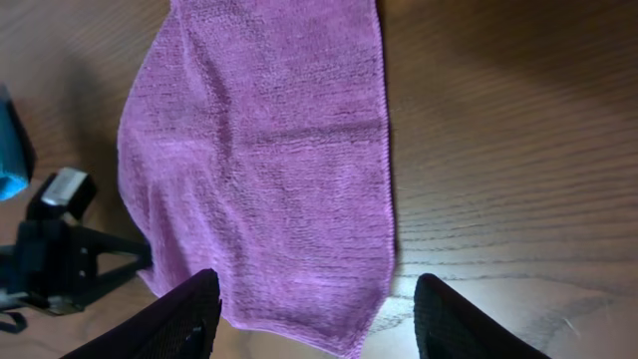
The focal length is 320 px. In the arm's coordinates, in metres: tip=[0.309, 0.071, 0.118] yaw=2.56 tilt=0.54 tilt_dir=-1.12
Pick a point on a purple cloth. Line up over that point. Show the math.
Purple cloth: pixel (253, 139)
Spot straight below the gripper: (408, 204)
Gap right in the image: about -0.122 m
Gap up in the image: about 0.038 m
Image right, in the arm's axes = (cos(yaw), sin(yaw)) = (cos(2.56), sin(2.56)) = (-0.836, 0.549)
Image up, in the arm's axes = (-sin(yaw), cos(yaw)) = (-0.549, -0.836)
Move = gap right * image right + gap up * image up = -0.122 * (-0.836, 0.549) + 0.038 * (-0.549, -0.836) = (0.081, -0.099) m
Goal = tip + move = (0.309, 0.071) + (0.081, -0.099) = (0.390, -0.028) m
Distance to move = sqrt(0.081^2 + (-0.099)^2) = 0.128 m
Lined up before moving (within 0.02 m)? 0.128 >= 0.02, so no
